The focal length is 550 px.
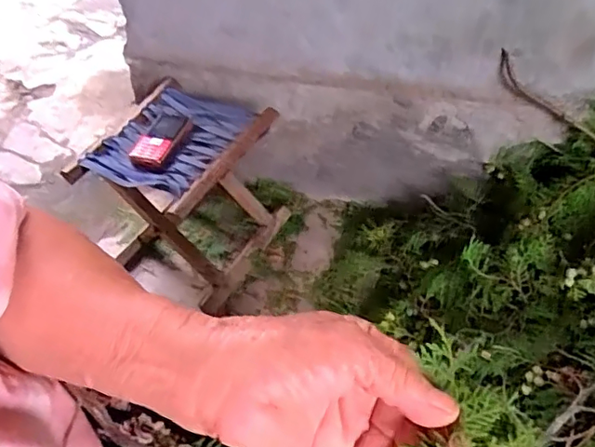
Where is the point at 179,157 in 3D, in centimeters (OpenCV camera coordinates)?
(-17.6, -9.8, 81.5)

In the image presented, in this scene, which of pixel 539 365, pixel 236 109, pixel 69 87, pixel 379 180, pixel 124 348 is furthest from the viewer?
pixel 69 87

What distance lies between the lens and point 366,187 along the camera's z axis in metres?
1.04

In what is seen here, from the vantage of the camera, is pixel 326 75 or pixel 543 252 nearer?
pixel 543 252

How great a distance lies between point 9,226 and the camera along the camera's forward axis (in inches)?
12.20

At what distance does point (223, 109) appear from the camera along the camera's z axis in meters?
0.88

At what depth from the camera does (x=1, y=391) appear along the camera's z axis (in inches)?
11.61

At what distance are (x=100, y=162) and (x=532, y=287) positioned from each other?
2.111ft

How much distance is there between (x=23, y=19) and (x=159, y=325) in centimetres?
164.5

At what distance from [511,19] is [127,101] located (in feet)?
2.86

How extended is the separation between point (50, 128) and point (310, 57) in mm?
680

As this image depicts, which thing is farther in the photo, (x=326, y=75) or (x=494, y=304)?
(x=326, y=75)

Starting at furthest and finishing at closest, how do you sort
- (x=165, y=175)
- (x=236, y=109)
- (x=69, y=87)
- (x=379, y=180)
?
(x=69, y=87), (x=379, y=180), (x=236, y=109), (x=165, y=175)

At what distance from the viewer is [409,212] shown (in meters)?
1.01

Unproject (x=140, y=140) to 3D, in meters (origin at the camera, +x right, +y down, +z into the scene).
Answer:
(-0.238, -0.126, 0.829)

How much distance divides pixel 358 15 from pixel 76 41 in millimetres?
994

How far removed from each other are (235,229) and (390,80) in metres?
0.39

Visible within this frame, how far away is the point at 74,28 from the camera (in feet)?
5.07

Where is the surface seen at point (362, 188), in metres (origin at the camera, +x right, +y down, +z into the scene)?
(0.123, -0.066, 1.041)

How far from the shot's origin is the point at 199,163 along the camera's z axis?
79.6 cm

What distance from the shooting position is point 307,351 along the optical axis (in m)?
0.25

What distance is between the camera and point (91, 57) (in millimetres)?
1462

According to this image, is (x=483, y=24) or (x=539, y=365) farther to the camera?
(x=483, y=24)
